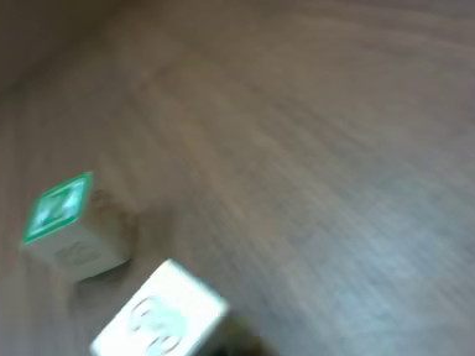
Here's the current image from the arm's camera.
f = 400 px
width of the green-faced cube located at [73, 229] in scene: 4.5 centimetres
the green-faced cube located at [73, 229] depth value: 15.3 centimetres
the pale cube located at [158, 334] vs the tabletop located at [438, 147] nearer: the pale cube
